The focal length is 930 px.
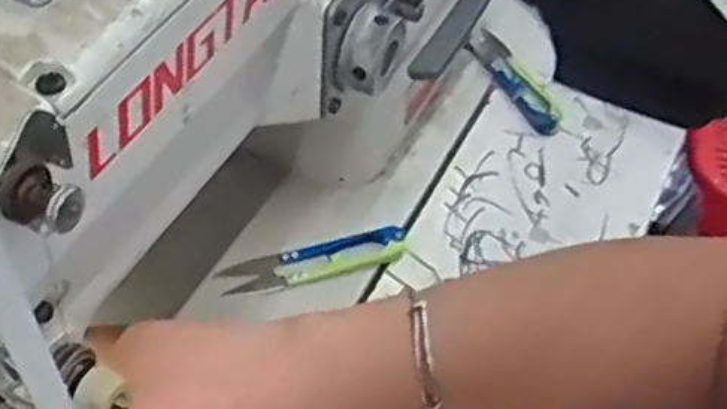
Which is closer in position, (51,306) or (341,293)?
(51,306)

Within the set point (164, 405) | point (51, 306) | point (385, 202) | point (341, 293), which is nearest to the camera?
point (51, 306)

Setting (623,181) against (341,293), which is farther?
(623,181)

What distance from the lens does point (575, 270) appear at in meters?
0.395

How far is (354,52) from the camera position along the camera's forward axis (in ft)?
1.281

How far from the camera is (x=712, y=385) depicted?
362mm

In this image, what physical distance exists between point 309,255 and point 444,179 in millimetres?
99

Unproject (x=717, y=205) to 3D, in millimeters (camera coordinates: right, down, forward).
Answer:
(269, 1, 729)

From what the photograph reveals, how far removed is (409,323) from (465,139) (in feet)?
0.672

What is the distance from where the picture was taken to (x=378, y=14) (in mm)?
393

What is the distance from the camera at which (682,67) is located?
581mm

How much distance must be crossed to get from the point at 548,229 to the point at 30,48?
339 mm

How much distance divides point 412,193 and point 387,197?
1.5 cm

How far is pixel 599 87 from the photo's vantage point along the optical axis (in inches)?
23.10

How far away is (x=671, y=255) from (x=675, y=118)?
0.701 feet

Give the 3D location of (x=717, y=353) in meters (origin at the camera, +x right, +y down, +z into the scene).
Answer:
(0.134, 0.057, 0.360)

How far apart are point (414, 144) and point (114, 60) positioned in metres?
0.308

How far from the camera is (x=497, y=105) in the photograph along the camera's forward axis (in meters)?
0.587

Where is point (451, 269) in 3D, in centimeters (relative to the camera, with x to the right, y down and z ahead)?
(4.7, 3.5, 50.6)

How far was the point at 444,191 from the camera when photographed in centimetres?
54.2

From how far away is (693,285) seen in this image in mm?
372

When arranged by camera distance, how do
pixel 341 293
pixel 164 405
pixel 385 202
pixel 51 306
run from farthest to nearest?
pixel 385 202 > pixel 341 293 > pixel 164 405 > pixel 51 306

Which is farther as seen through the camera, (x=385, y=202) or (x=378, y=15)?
(x=385, y=202)
